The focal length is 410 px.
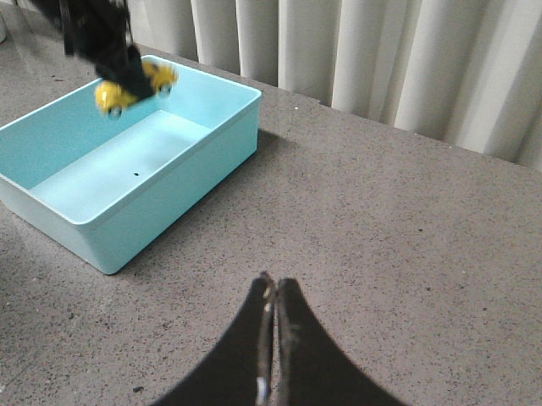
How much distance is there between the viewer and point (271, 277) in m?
0.484

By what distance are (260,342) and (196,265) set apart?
1.418 feet

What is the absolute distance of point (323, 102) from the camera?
2.599 feet

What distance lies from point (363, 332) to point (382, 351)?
25 millimetres

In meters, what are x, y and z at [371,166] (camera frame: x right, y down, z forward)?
(0.148, -0.043, 0.632)

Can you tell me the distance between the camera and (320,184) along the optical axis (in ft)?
1.980

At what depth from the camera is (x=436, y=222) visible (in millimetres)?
545

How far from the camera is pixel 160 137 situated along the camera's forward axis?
2.269ft

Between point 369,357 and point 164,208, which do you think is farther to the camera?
point 164,208

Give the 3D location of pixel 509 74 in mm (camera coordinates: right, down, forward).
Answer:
(320, -164, 569)

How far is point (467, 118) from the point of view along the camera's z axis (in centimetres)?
65.9

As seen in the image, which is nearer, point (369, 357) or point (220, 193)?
point (369, 357)

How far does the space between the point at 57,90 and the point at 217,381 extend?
89.4 centimetres

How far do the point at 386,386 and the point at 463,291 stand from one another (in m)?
0.149

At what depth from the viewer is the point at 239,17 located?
2.508 feet

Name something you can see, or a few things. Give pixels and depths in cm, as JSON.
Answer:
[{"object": "box", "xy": [202, 168], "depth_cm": 54.8}, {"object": "beetle", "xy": [111, 96], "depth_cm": 50.2}]

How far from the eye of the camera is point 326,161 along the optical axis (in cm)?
64.4

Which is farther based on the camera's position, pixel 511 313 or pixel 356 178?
pixel 356 178
